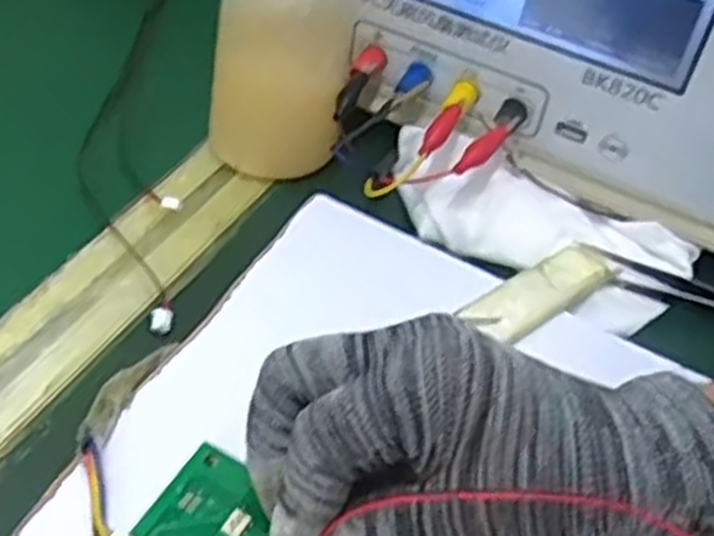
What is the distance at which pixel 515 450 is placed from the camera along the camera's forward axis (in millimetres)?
257

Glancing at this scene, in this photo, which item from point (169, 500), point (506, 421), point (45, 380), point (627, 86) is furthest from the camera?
point (627, 86)

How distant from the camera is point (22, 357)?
13.89 inches

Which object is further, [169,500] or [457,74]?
[457,74]

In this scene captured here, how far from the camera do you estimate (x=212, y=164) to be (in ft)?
1.459

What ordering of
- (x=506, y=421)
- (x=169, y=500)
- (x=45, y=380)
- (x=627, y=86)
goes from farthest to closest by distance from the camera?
1. (x=627, y=86)
2. (x=45, y=380)
3. (x=169, y=500)
4. (x=506, y=421)

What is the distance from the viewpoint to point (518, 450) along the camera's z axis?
25.7cm

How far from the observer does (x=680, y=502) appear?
10.70 inches

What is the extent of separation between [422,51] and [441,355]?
218mm

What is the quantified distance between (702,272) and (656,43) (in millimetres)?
105

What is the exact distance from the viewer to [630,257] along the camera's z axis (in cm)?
41.7

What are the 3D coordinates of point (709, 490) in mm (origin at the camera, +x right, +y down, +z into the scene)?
(103, 64, 273)

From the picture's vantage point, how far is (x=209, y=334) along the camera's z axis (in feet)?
1.153

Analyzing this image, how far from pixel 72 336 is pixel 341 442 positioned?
0.150 metres

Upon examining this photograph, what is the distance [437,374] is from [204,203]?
0.656 ft

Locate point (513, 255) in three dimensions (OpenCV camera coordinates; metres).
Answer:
(0.070, -0.006, 0.410)

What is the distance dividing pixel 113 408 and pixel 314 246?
4.43 inches

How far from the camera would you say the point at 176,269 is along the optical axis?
0.389 m

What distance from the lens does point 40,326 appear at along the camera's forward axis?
36.6 cm

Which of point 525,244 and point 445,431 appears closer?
point 445,431

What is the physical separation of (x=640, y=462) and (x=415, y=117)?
0.236 meters

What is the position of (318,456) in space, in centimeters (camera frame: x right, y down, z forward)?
(-1.1, 5.3, 26.3)

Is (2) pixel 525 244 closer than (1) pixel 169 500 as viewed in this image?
No
